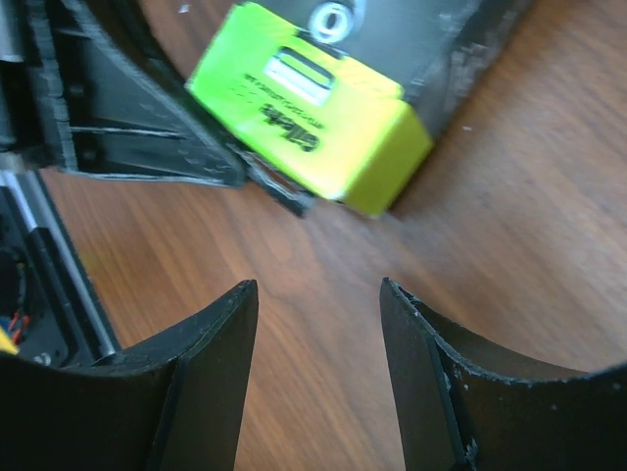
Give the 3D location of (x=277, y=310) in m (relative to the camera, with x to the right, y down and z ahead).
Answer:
(-0.027, 0.043, 0.242)

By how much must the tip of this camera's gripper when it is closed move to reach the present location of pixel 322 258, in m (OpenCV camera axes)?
(0.002, -0.008, 0.077)

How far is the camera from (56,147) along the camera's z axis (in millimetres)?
174

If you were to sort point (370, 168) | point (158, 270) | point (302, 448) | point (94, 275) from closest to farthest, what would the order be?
point (370, 168) < point (302, 448) < point (158, 270) < point (94, 275)

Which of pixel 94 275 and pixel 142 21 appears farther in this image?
pixel 94 275

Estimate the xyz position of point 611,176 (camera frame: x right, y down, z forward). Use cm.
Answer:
(12.4, -2.8, 16.2)

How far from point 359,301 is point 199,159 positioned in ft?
0.370

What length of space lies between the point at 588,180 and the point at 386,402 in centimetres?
14.7

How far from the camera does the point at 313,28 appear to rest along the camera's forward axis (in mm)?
156

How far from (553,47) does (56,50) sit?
8.34 inches

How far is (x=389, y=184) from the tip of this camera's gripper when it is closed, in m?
0.056

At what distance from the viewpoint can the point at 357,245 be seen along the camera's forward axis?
21.7 cm

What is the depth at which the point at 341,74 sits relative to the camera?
15.0 cm

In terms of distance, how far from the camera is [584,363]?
16.7 cm

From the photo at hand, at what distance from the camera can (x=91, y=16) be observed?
14.6 cm

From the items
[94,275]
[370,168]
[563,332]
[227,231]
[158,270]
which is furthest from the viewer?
[94,275]

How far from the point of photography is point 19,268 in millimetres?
352

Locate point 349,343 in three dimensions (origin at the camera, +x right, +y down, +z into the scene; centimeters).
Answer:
(1.6, 5.8, 21.9)

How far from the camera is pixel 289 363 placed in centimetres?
23.8

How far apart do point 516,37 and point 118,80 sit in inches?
7.17

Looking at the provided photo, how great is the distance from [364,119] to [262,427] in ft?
0.666

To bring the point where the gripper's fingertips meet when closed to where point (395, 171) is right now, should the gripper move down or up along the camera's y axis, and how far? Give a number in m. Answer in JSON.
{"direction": "up", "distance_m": 0.048}

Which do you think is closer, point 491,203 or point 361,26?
point 361,26

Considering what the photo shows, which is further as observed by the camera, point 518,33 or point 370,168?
point 518,33

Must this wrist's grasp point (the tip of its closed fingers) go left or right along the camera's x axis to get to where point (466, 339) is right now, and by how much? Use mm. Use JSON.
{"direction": "right", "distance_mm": 35}

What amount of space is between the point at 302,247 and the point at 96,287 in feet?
0.684

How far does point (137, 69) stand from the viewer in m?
0.160
